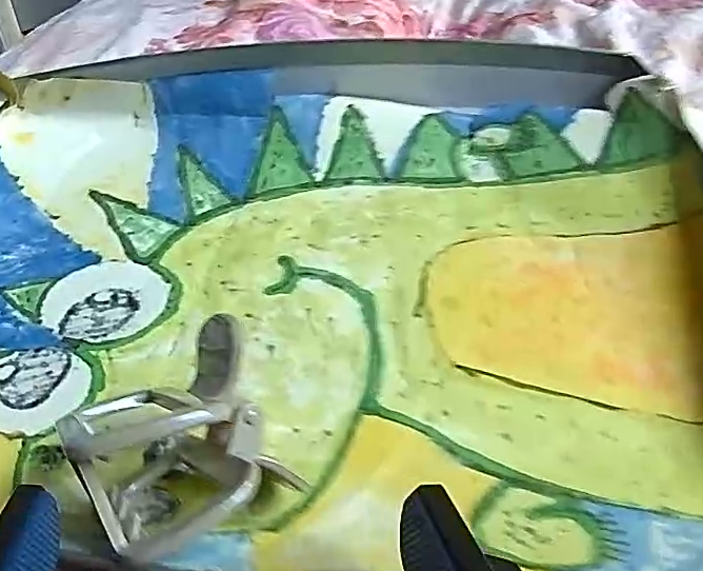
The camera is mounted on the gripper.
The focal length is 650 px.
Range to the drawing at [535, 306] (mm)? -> 217 millimeters
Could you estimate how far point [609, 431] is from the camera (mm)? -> 180 millimeters
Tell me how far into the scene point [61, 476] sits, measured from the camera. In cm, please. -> 17.8 centimeters
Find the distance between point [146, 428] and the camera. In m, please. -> 0.137 meters
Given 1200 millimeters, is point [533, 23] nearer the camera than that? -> Yes
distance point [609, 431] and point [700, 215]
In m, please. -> 0.098 meters
